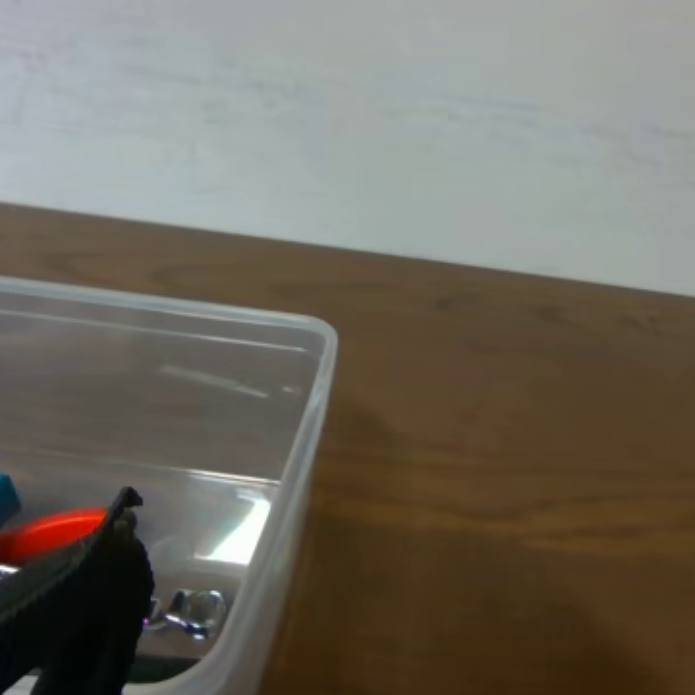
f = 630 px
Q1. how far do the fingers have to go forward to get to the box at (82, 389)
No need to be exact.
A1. Estimated 20 cm.

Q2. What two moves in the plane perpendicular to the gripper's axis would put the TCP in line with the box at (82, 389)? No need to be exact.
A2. Move 18 cm to the left and 8 cm down.

